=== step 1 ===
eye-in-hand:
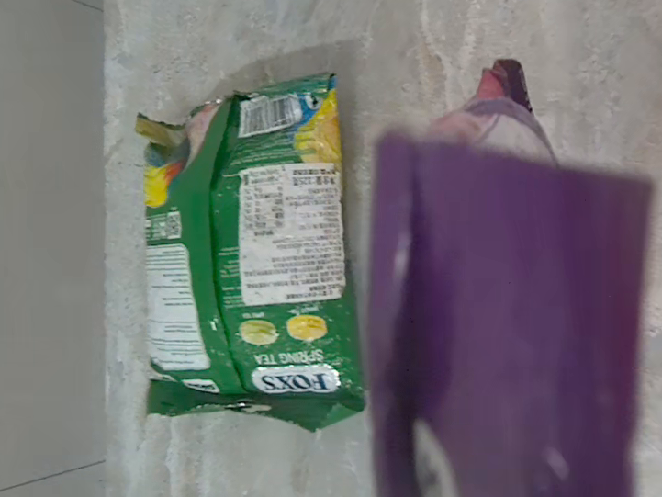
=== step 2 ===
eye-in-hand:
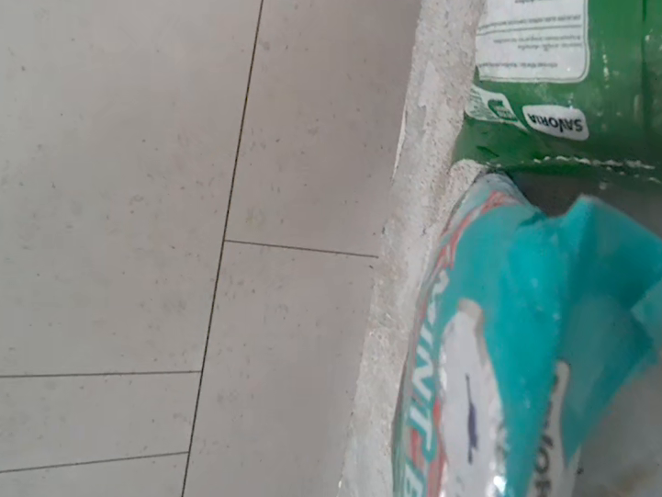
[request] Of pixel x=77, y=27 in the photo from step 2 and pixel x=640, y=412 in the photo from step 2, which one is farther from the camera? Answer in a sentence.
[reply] It would be pixel x=77, y=27 in the photo from step 2.
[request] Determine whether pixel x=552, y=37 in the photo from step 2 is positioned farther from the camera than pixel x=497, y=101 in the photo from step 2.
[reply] No.
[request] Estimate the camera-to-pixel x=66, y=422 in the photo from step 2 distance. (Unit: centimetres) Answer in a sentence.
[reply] Its depth is about 30.4 cm.
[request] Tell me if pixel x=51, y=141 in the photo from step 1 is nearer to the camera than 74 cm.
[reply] Yes.
